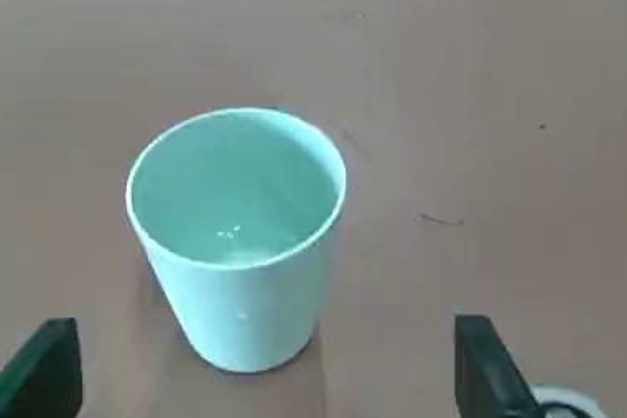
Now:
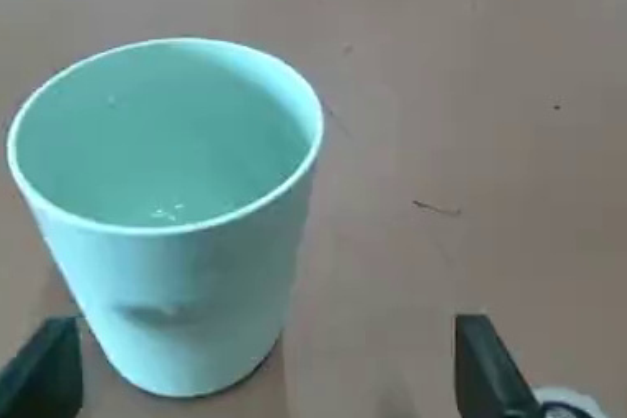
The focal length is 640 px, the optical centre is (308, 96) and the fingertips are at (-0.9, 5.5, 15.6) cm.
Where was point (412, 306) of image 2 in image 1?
[420, 304]
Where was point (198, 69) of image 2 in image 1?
[249, 131]
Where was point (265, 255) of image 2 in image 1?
[307, 278]
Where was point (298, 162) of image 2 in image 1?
[328, 212]
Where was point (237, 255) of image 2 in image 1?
[288, 282]
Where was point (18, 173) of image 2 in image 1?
[136, 221]
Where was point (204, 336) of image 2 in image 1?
[261, 331]
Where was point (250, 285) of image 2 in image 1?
[296, 298]
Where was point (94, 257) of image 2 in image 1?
[190, 281]
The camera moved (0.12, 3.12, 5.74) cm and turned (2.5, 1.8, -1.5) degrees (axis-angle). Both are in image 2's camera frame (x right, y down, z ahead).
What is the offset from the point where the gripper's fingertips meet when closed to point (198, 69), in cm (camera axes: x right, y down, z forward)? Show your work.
Same point in image 1: (249, 131)
Lens distortion: small
Without the rotation = (249, 131) rotated by (-2.5, -1.8, 1.5) degrees = (227, 157)
Parallax in y = 157 - 69 = 88 px
Pixels from centre = 157 - 96 = 61 px
Depth = (focal length * move down - pixels from centre * move ahead) / parallax = (640 * 3.12 - 61 * 5.74) / 88 = (1996.8 - 350.14) / 88 = 1646.66 / 88 = 18.7 cm
Right of the camera = (x - centre x) * depth / focal length = (198 - 308) * 18.7 / 640 = -3.2 cm
Down from the camera = (y - centre y) * depth / focal length = (69 - 96) * 18.7 / 640 = -0.8 cm
Offset = (right, down, depth) - fingertips = (-3.2, -0.8, 18.7) - (-0.9, 5.5, 15.6) = (-2.3, -6.3, 3.1) cm
Between the fingers? no
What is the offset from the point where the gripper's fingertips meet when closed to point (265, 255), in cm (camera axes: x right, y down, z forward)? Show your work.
Same point in image 1: (307, 278)
Lens distortion: small
Without the rotation = (307, 278) rotated by (-2.5, -1.8, 1.5) degrees = (282, 308)
Parallax in y = 308 - 255 = 53 px
Pixels from centre = 308 - 96 = 212 px
Depth = (focal length * move down - pixels from centre * move ahead) / parallax = (640 * 3.12 - 212 * 5.74) / 53 = (1996.8 - 1216.88) / 53 = 779.92 / 53 = 14.7 cm
Right of the camera = (x - centre x) * depth / focal length = (265 - 308) * 14.7 / 640 = -1.0 cm
Down from the camera = (y - centre y) * depth / focal length = (255 - 96) * 14.7 / 640 = 3.7 cm
Offset = (right, down, depth) - fingertips = (-1.0, 3.7, 14.7) - (-0.9, 5.5, 15.6) = (-0.1, -1.8, -0.9) cm
Between the fingers? no
